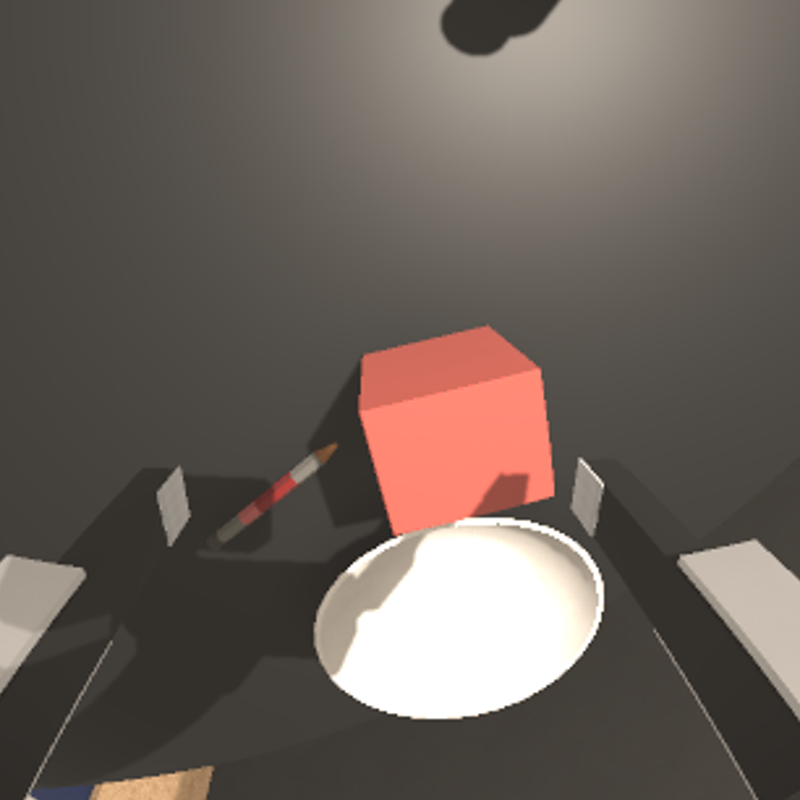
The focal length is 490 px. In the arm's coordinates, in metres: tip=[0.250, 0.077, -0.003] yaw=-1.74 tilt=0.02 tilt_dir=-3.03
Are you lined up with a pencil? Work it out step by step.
Pencil: pixel (273, 495)
Where the gripper would land: (378, 441)
Offset right in the picture ≈ -0.052 m
Offset up in the picture ≈ -0.059 m
Picture right, in the arm's axes = (cos(yaw), sin(yaw)) = (cos(-1.74), sin(-1.74)) = (-0.168, -0.986)
Picture up, in the arm's axes = (-sin(yaw), cos(yaw)) = (0.986, -0.168)
Move = offset right · picture right + offset up · picture up = -0.052 · (-0.168, -0.986) + (-0.059) · (0.986, -0.168) = (-0.049, 0.061) m
New position = tip + move = (0.250, 0.077) + (-0.049, 0.061) = (0.201, 0.138) m
Length of the move = √((-0.049)² + 0.061²) = 0.078 m
Lined up (within 0.02 m)? 0.078 ≥ 0.02, so no
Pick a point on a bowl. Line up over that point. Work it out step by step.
Bowl: pixel (458, 618)
Where the gripper would land: (378, 441)
Offset right in the picture ≈ 0.046 m
Offset up in the picture ≈ -0.150 m
Picture right, in the arm's axes = (cos(yaw), sin(yaw)) = (cos(-1.74), sin(-1.74)) = (-0.168, -0.986)
Picture up, in the arm's axes = (-sin(yaw), cos(yaw)) = (0.986, -0.168)
Move = offset right · picture right + offset up · picture up = 0.046 · (-0.168, -0.986) + (-0.150) · (0.986, -0.168) = (-0.156, -0.020) m
New position = tip + move = (0.250, 0.077) + (-0.156, -0.020) = (0.094, 0.057) m
Length of the move = √((-0.156)² + (-0.020)²) = 0.157 m
Lined up already (within 0.02 m)? 0.157 ≥ 0.02, so no
